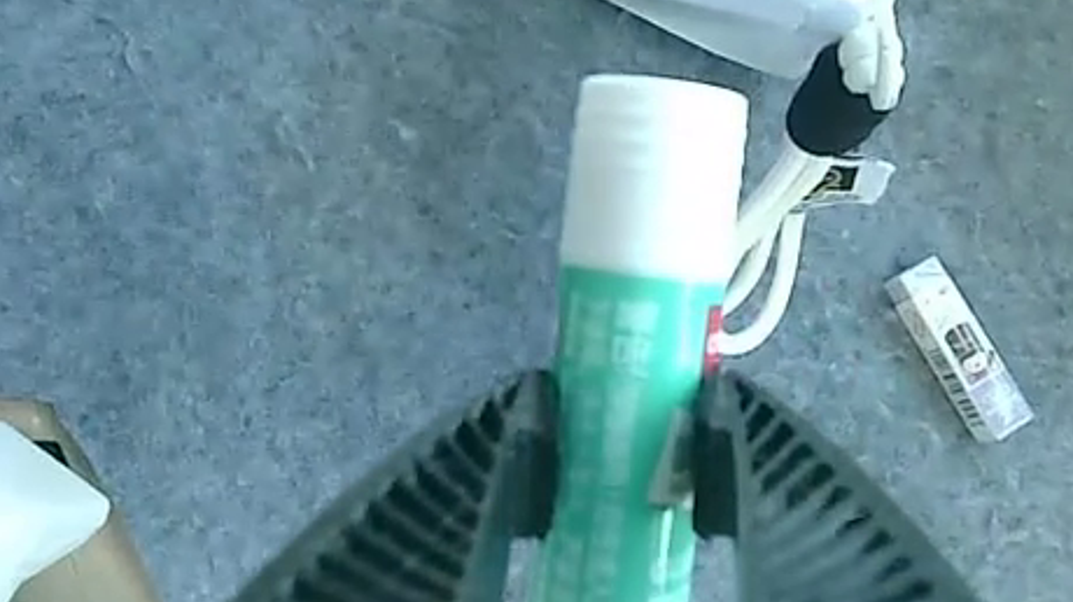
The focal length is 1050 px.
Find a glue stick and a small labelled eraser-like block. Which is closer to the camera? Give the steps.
Glue stick: pixel (656, 150), depth ≈ 12.5 cm
Small labelled eraser-like block: pixel (936, 313), depth ≈ 33.6 cm
Comparison: 12.5 < 33.6
Answer: glue stick
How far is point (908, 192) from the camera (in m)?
0.362
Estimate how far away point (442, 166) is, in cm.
33.7
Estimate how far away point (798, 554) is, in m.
0.096
